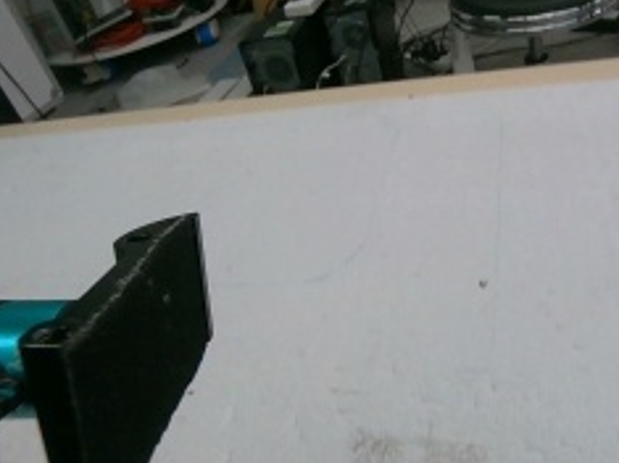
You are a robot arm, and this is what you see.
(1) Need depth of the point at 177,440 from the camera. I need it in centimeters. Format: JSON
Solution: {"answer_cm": 24.6}
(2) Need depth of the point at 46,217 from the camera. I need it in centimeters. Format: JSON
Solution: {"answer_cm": 43.6}
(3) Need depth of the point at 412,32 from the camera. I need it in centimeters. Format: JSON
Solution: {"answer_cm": 224.9}
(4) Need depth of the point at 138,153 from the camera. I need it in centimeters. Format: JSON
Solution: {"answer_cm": 48.2}
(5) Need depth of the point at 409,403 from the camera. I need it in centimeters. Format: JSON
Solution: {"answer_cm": 22.6}
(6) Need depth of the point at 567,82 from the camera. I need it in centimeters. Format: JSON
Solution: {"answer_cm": 38.5}
